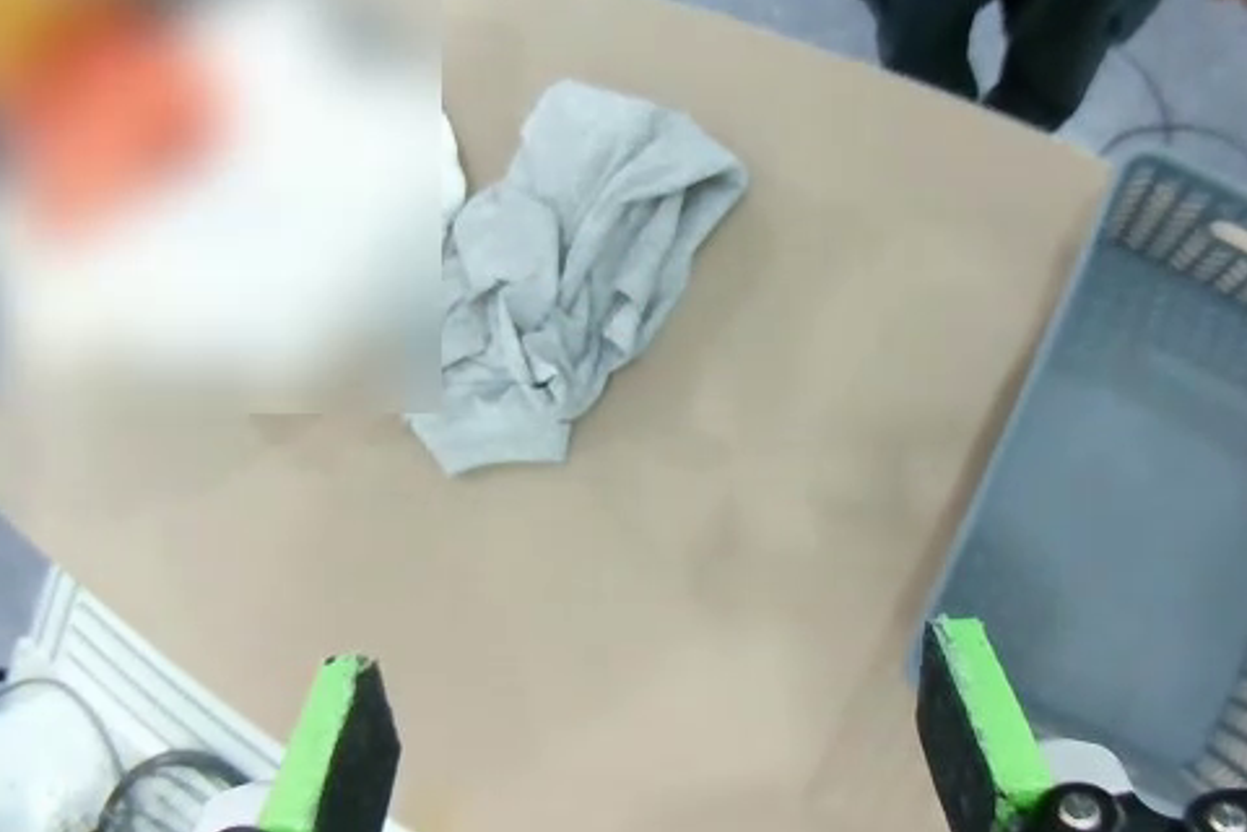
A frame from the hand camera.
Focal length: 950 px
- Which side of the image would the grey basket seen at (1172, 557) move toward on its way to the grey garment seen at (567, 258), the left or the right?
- left
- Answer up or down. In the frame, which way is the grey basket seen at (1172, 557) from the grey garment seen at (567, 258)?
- down
